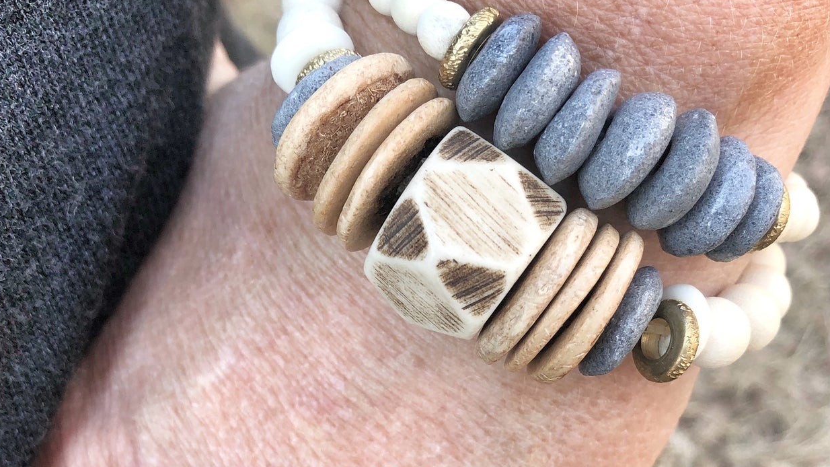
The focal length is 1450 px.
> Compared to 0.01 m, is the patterned bone bead at x=461, y=236 wider? (yes/no)
Yes.
> How far away does the gray glass bead at x=677, y=173 sit from the point where this was shot?
About 0.166 m.
> How long is the gray glass bead at x=677, y=173?
About 0.016 m.
> How much does the tan wooden disc bead at x=364, y=149 measure along its longest side?
About 0.020 m.
